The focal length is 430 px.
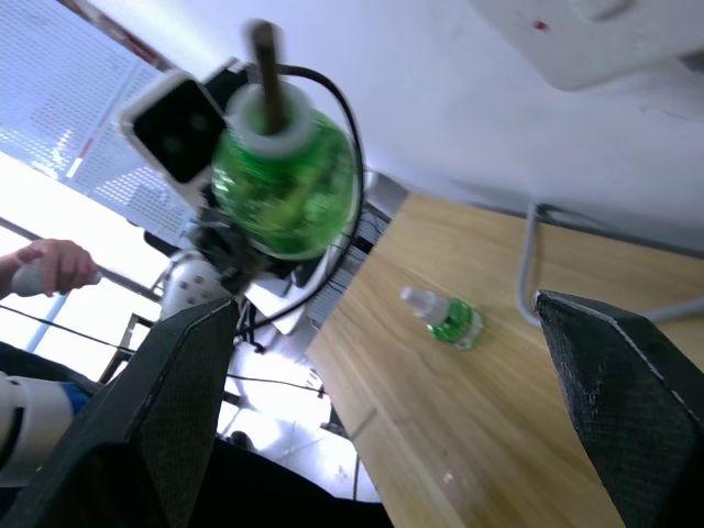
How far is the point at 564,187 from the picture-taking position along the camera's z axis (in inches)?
16.29

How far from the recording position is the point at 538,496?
0.289 meters

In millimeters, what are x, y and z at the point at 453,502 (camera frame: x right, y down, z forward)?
(83, 193, 346)

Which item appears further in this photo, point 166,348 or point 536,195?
point 536,195

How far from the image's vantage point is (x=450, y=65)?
0.336 m

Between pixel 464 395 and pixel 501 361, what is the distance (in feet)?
0.154

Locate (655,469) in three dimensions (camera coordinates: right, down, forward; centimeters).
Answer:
(4.7, 3.1, 6.5)

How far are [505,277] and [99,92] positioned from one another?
52.57 inches

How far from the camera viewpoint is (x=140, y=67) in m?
1.260

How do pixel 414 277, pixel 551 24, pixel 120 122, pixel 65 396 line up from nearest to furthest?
pixel 551 24
pixel 120 122
pixel 65 396
pixel 414 277

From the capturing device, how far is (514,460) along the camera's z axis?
318 millimetres

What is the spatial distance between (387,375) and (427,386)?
0.251 feet

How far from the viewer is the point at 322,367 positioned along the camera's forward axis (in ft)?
2.121

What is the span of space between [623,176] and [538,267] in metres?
0.102

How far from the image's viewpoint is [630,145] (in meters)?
0.289

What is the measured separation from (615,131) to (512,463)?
24.7 cm

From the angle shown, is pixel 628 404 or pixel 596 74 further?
pixel 596 74

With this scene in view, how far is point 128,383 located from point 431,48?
0.336 metres

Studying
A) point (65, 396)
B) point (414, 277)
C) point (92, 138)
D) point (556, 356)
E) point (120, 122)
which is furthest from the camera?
point (92, 138)

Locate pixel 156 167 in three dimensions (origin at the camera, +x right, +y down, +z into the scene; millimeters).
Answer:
(-100, -50, 220)

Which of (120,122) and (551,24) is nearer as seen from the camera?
(551,24)

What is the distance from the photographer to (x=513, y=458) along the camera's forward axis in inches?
12.58

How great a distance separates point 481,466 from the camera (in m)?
0.339
